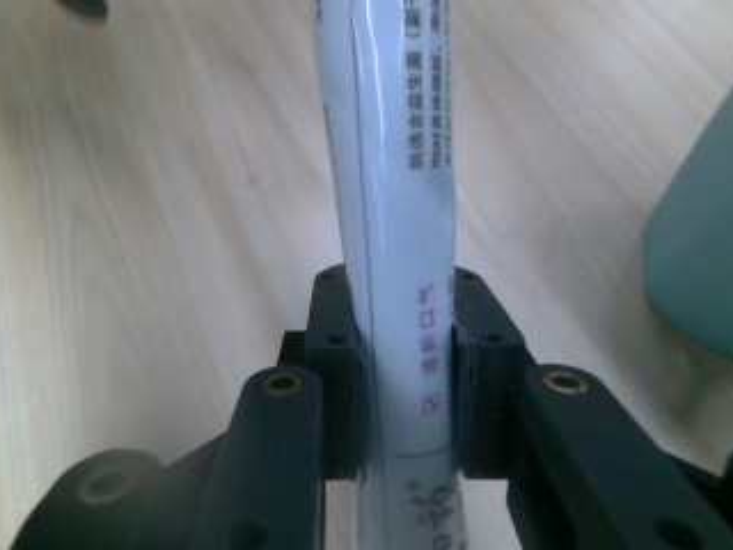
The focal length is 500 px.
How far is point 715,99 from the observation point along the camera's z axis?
0.761 feet

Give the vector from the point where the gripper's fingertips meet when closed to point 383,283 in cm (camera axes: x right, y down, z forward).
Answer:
(-0.3, -0.5, -4.1)

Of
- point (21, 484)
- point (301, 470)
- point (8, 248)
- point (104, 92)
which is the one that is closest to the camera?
point (301, 470)

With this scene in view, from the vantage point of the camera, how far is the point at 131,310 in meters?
0.201

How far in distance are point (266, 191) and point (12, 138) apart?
0.142 metres

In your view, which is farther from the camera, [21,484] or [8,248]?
[8,248]

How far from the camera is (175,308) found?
0.201 m

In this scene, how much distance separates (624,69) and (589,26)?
0.111 feet

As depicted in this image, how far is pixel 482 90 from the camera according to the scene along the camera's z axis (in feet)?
0.797

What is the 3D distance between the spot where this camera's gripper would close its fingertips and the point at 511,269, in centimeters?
10.3

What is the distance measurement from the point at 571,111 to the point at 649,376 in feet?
0.411

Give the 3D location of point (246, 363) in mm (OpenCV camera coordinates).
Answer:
(-46, 34, 190)

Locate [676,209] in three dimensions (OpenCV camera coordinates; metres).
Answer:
(0.104, -0.022, 0.169)

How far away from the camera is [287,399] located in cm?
6.5

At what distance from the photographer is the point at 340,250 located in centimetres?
20.9

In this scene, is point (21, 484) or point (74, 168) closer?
point (21, 484)

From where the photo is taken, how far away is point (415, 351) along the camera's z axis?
7.4cm

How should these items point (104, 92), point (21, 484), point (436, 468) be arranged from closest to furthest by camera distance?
point (436, 468)
point (21, 484)
point (104, 92)

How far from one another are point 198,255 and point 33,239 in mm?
79

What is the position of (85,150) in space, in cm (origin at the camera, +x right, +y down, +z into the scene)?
(-13.9, -6.2, 24.1)

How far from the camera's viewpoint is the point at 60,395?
18.7 cm

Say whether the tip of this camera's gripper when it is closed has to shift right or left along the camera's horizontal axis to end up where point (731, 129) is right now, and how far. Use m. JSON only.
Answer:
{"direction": "right", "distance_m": 0.092}

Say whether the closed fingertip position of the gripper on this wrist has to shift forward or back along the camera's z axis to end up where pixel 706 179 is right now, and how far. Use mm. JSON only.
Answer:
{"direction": "forward", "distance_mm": 37}

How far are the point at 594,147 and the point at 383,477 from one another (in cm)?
19.7

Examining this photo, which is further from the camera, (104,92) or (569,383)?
(104,92)

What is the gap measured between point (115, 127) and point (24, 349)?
0.117m

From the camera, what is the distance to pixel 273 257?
8.23 inches
